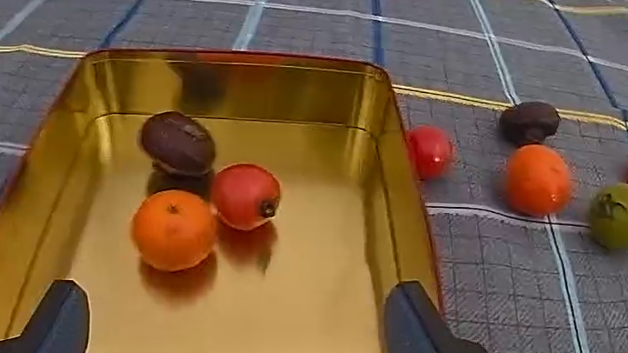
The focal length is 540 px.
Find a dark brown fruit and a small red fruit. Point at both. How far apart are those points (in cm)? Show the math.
Dark brown fruit: at (177, 143), depth ~ 26.9 cm
Small red fruit: at (431, 152), depth ~ 27.8 cm
Gap across the image ~ 13.6 cm
Depth gap = 27.8 - 26.9 = 0.9 cm
Total distance = sqrt(gap across the image**2 + depth gap**2) = sqrt(13.6**2 + 0.9**2) = 13.6 cm
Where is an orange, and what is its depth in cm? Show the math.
Position in the image: (173, 230)
Edge pixels: (130, 231), (217, 231)
Apparent span = 217 - 130 = 87 px
True span ~ 3.9 cm
Distance = focal length * true span / apparent span = 540 * 3.9 / 87 = 24.2 cm
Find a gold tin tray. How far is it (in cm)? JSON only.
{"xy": [327, 83], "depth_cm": 30.2}
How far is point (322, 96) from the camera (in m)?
0.309
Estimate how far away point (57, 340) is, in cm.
8.8
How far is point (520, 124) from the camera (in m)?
0.300
